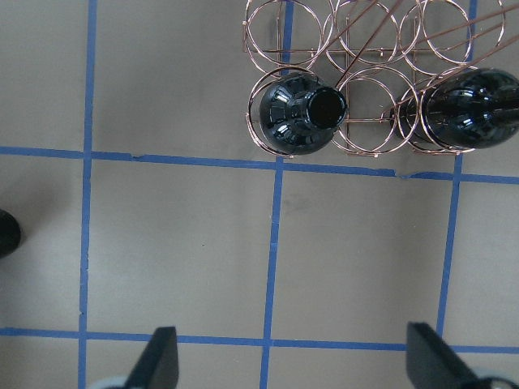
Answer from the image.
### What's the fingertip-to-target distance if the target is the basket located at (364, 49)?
40.6 cm.

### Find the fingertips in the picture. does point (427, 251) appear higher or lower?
Higher.

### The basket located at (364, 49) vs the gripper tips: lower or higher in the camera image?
Higher.

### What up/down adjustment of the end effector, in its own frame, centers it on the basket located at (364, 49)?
Up: 21.0 cm.

